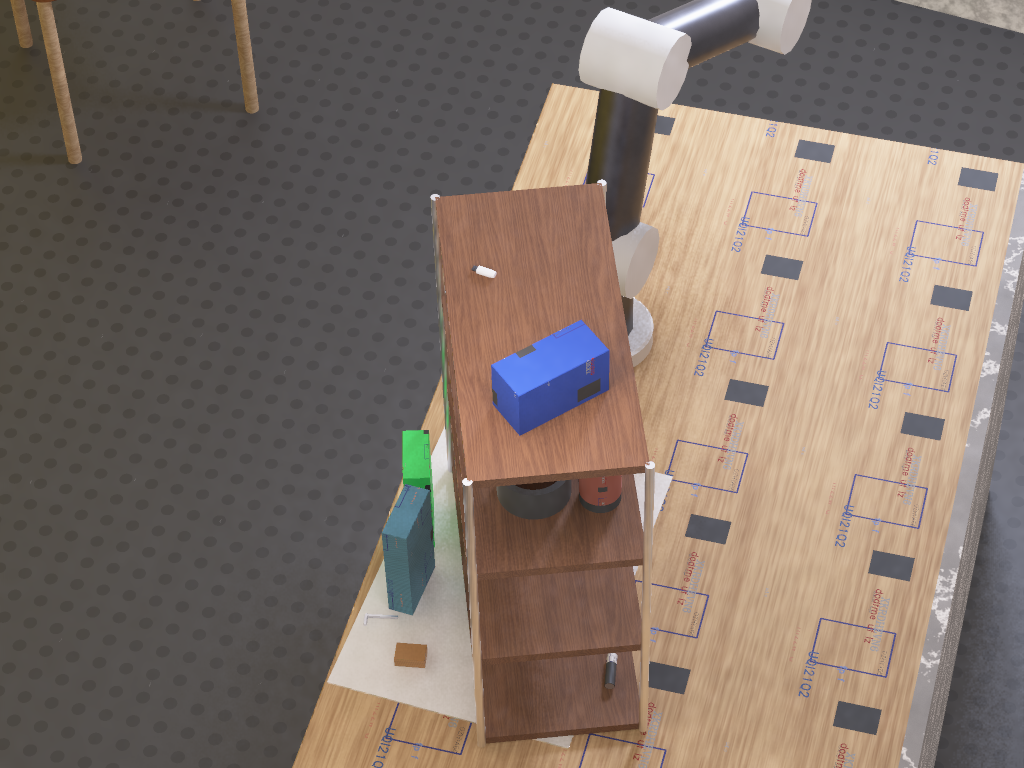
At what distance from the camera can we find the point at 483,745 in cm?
357.1

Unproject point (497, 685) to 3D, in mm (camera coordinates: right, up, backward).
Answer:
(-19, -404, -3622)

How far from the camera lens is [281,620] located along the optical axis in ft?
15.565

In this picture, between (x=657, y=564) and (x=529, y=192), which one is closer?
(x=529, y=192)

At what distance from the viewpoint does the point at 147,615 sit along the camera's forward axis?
4757mm

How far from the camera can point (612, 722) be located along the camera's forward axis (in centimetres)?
357.9

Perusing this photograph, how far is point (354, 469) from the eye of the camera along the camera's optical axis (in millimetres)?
4963

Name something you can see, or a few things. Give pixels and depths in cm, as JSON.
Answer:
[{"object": "box", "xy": [550, 377], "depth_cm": 316.2}, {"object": "block", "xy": [410, 655], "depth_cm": 365.2}]

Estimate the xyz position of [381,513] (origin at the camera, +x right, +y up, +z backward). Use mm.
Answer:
(-236, -235, -4895)

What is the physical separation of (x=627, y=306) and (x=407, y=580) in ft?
1.869

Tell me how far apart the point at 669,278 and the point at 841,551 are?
570 millimetres

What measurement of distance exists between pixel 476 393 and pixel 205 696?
1.570 metres

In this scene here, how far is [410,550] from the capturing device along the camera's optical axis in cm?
361.9

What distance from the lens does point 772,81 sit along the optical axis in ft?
18.426

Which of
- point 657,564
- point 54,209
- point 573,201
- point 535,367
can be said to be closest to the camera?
point 535,367

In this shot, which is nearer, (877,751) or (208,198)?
(877,751)

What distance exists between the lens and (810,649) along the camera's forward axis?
12.037ft

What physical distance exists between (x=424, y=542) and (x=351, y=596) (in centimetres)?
111.8
